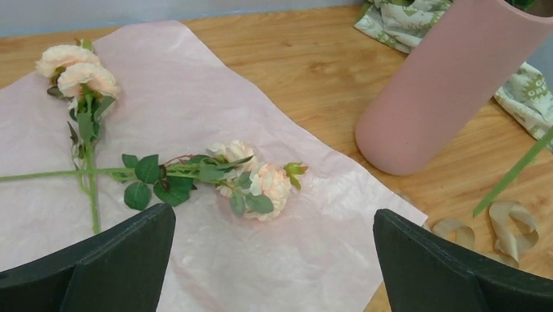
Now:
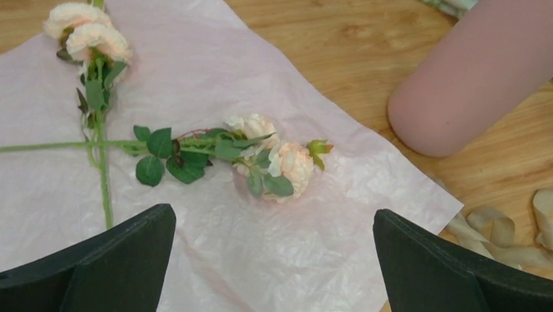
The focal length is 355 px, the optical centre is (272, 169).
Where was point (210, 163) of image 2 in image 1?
[194, 187]
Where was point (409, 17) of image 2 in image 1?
[369, 55]
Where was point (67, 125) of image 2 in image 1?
[57, 155]
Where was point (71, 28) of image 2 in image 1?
[63, 67]
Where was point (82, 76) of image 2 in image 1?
[72, 111]
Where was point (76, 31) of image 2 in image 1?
[68, 70]
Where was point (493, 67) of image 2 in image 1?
[439, 92]
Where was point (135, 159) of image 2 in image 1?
[123, 186]
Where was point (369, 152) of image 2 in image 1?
[341, 172]
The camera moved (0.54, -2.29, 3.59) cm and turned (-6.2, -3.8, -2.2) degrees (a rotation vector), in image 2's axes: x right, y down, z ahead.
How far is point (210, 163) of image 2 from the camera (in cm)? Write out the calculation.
Same point in image 1: (194, 187)
Lens distortion: small
Without the rotation = (194, 187) rotated by (6.2, 3.8, 2.2) degrees = (218, 146)
Disparity in y = 146 - 163 = -17 px
Pixels from centre = 146 - 169 = -23 px
Depth = (focal length * move down - pixels from centre * move ahead) / disparity = (355 * (-2.29) - (-23) * 3.59) / (-17) = (-812.95 - (-82.57)) / (-17) = -730.38 / (-17) = 43.0 cm
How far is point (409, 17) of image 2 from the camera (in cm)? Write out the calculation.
Same point in image 1: (369, 55)
Lens distortion: small
Without the rotation = (369, 55) rotated by (6.2, 3.8, 2.2) degrees = (405, 12)
Disparity in y = 12 - 17 = -5 px, too small to triangulate
Estimated depth: about 59.0 cm
